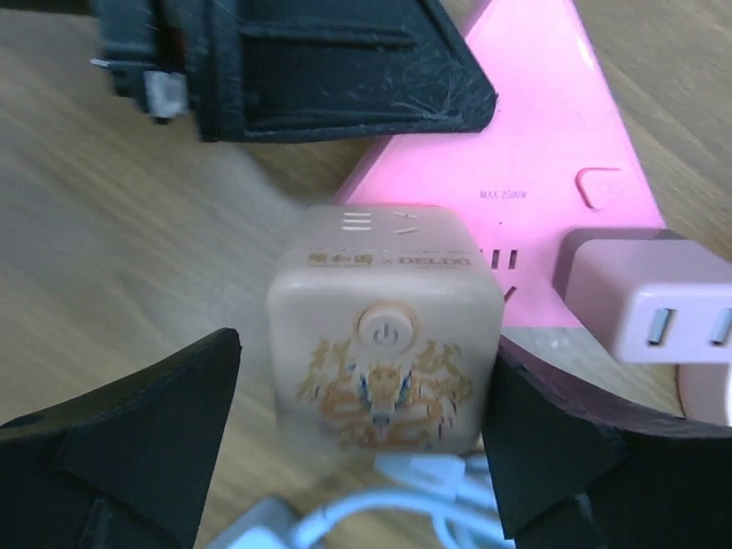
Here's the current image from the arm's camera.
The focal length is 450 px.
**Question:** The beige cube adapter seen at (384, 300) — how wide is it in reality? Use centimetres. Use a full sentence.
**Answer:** The beige cube adapter seen at (384, 300) measures 5.3 cm across.

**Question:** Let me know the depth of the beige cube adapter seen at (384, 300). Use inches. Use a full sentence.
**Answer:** The range from the camera to the beige cube adapter seen at (384, 300) is 3.9 in.

